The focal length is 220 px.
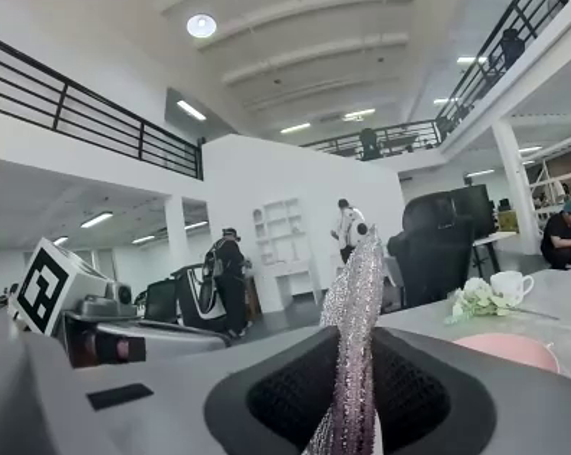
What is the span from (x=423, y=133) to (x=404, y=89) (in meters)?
1.21

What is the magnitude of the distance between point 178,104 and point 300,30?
9.769 feet

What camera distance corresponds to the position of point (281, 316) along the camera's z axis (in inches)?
137.30

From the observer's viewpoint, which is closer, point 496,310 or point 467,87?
point 496,310

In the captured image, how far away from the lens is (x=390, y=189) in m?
3.59

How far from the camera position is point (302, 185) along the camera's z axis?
400.2 cm

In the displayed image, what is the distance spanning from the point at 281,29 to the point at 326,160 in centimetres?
293.4

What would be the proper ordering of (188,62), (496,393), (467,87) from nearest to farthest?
(496,393) → (467,87) → (188,62)

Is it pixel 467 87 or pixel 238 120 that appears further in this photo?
pixel 238 120

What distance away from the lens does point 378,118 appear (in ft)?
15.45

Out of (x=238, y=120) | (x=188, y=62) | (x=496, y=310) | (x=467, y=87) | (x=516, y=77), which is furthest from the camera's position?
(x=238, y=120)

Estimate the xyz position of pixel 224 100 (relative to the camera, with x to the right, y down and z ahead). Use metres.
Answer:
(-1.616, -3.015, 5.027)

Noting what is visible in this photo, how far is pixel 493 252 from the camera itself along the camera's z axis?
1362mm

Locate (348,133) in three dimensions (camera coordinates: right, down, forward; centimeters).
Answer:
(143.3, -232.6, 492.9)

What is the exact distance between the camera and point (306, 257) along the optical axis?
12.765 feet

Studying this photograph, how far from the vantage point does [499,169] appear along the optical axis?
3.33 meters

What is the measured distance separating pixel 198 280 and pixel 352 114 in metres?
4.91

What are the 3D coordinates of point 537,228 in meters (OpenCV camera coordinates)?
(3.544, 0.040, 1.811)

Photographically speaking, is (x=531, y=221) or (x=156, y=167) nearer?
(x=531, y=221)

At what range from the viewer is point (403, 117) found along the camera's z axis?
4.48 m

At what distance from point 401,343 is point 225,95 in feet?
20.19

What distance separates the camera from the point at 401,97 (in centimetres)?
437.2

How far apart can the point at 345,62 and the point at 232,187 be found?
369.8cm
